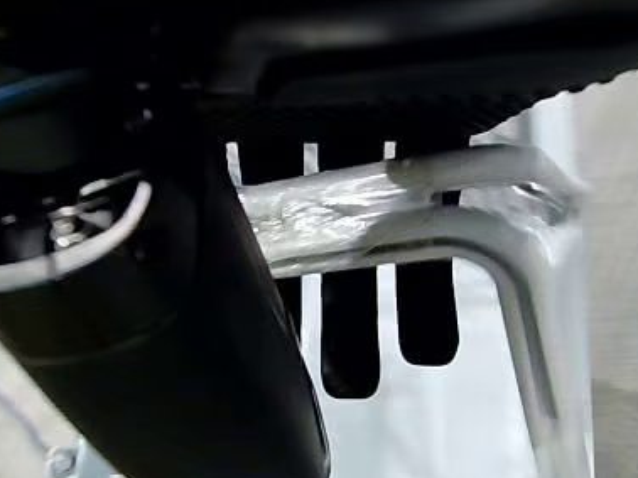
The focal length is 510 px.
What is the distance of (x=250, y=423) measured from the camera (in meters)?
0.062

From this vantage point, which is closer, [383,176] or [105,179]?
[105,179]

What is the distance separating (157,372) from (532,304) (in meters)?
0.092

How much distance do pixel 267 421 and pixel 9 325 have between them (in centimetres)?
3.2

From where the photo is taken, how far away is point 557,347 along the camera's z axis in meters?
0.140

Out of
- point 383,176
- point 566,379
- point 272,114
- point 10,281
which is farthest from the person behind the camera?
point 566,379

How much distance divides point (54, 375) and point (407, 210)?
2.76 inches

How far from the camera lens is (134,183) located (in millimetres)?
50

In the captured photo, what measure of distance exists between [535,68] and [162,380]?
5.7 cm

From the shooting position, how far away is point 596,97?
0.757 metres

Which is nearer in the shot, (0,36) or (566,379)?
(0,36)

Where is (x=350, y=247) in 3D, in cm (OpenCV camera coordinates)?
(0.6, 0.2, 10.5)

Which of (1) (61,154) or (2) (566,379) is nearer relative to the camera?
(1) (61,154)

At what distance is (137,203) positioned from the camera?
0.159 ft

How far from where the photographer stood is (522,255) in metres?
0.107

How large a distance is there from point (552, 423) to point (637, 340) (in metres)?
0.500

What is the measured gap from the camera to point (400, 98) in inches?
2.71

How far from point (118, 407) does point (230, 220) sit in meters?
0.024

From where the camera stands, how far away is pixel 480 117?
0.083 metres

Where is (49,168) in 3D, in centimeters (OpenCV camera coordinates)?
(-2.7, -0.7, 5.2)

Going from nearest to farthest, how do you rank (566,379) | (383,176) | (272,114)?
(272,114), (383,176), (566,379)

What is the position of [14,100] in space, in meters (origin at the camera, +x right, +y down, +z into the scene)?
(-0.029, -0.013, 0.050)

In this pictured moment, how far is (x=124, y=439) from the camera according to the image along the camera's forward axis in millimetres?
58
